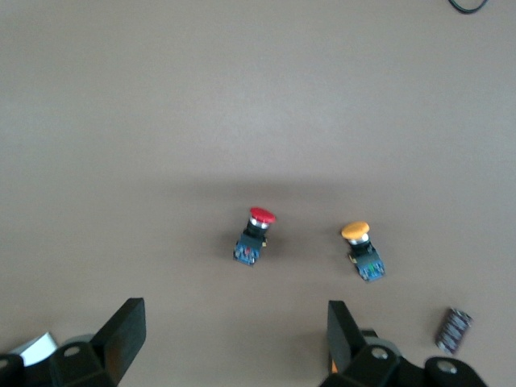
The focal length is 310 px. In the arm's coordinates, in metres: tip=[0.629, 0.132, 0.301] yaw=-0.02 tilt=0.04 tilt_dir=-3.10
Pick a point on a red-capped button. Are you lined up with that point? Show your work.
Red-capped button: at (262, 215)
Going straight down, the gripper lands at: (259, 213)
Error right in the image ≈ 0.004 m
Error up in the image ≈ -0.003 m
Image right, in the arm's axes = (cos(yaw), sin(yaw)) = (cos(-0.02), sin(-0.02)) = (1.000, -0.020)
Image up, in the arm's axes = (-sin(yaw), cos(yaw)) = (0.020, 1.000)
Move = error right · image right + error up · image up = 0.004 · (1.000, -0.020) + (-0.003) · (0.020, 1.000) = (0.004, -0.003) m
New position = tip + move = (0.629, 0.132) + (0.004, -0.003) = (0.633, 0.129) m
Distance to move = √(0.004² + (-0.003)²) = 0.005 m
Lined up (within 0.02 m)? 0.005 < 0.02, so yes
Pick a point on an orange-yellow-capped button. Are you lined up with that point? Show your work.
Orange-yellow-capped button: at (353, 231)
Going straight down, the gripper lands at: (259, 213)
Error right in the image ≈ 0.133 m
Error up in the image ≈ -0.027 m
Image right, in the arm's axes = (cos(yaw), sin(yaw)) = (cos(-0.02), sin(-0.02)) = (1.000, -0.020)
Image up, in the arm's axes = (-sin(yaw), cos(yaw)) = (0.020, 1.000)
Move = error right · image right + error up · image up = 0.133 · (1.000, -0.020) + (-0.027) · (0.020, 1.000) = (0.132, -0.030) m
New position = tip + move = (0.629, 0.132) + (0.132, -0.030) = (0.761, 0.102) m
Distance to move = √(0.132² + (-0.030)²) = 0.135 m
Lined up (within 0.02 m)? 0.135 ≥ 0.02, so no
